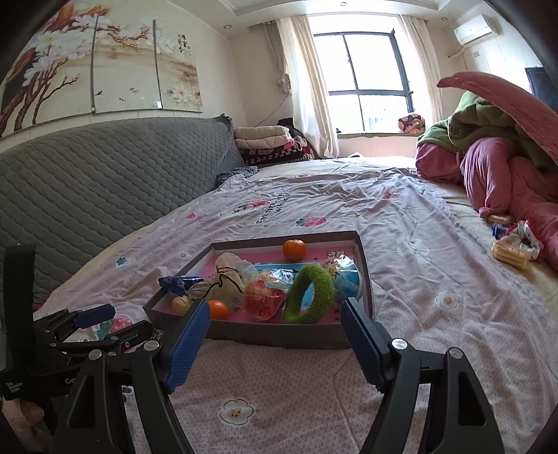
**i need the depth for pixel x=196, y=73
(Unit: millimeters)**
1484 mm, roughly.

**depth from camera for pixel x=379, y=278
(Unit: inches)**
About 11.0 in.

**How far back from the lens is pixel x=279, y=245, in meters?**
Maybe 0.416 m.

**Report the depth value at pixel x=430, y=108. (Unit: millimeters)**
Somewhere near 1802 mm.

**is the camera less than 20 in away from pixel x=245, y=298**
yep

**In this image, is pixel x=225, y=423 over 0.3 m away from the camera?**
nope

